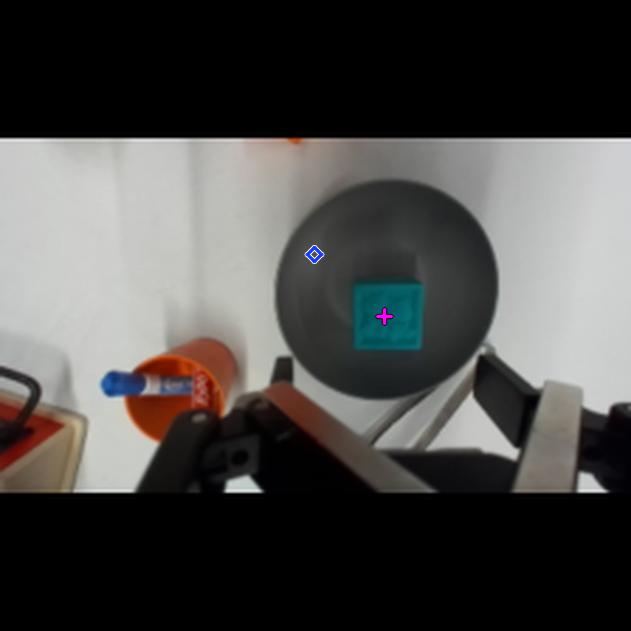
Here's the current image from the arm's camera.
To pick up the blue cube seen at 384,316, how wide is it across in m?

Around 0.055 meters across.

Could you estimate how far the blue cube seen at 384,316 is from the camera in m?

About 0.279 meters from the camera.

